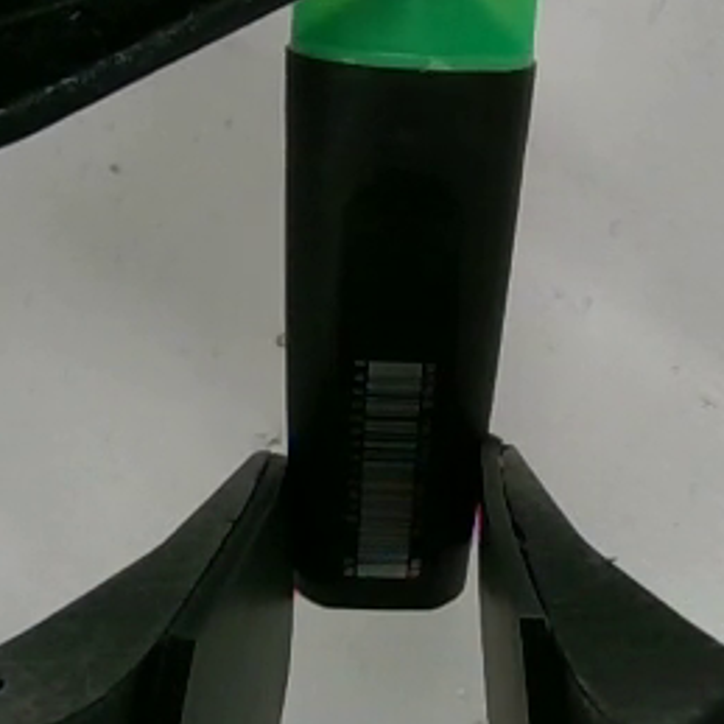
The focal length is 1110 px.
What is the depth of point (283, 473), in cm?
13.3
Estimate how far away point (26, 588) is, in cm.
31.7
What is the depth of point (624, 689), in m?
0.070
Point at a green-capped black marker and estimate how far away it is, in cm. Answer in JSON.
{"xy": [412, 54], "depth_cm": 11.3}
